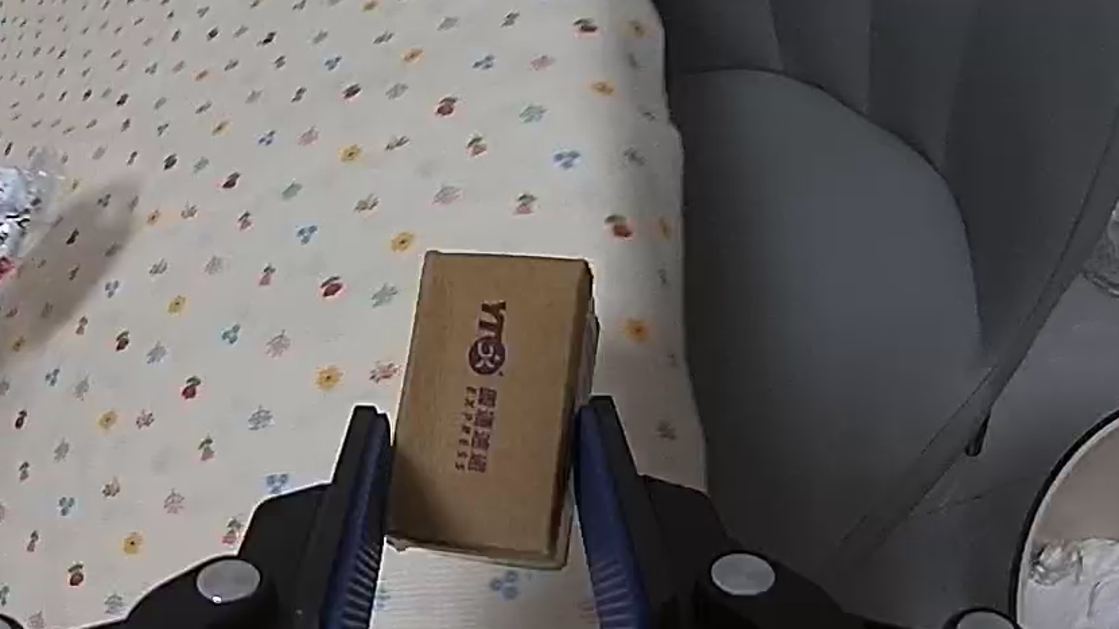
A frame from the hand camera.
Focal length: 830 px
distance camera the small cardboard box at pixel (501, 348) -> 11.9 cm
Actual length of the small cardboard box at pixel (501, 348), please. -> 4.4 cm
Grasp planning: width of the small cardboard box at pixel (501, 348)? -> 2.5 cm
